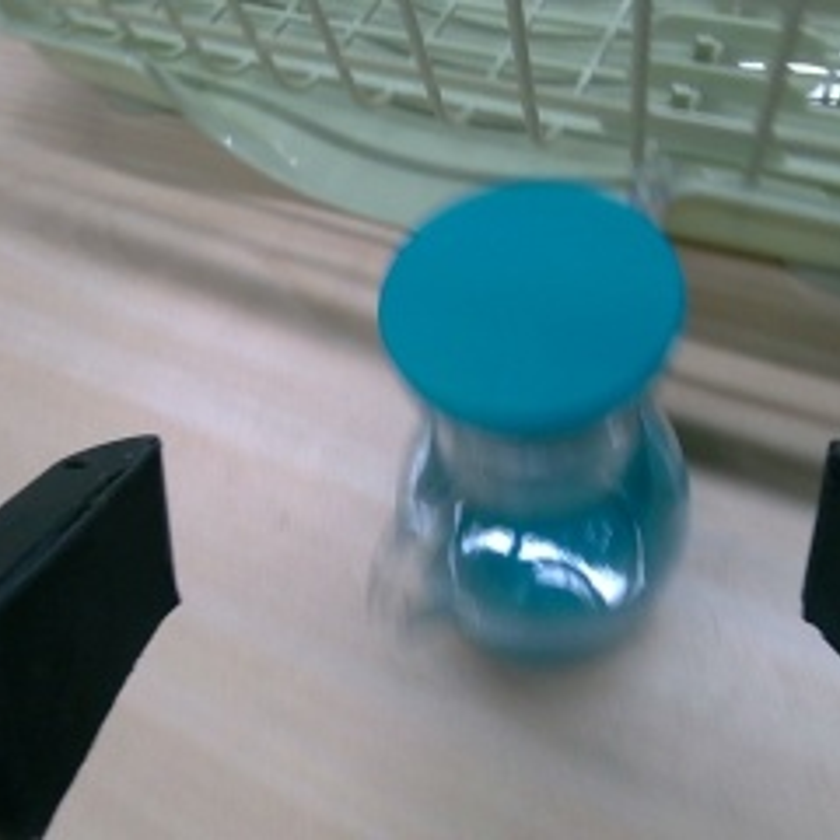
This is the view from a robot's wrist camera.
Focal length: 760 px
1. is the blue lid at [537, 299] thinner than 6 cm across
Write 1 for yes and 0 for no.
1
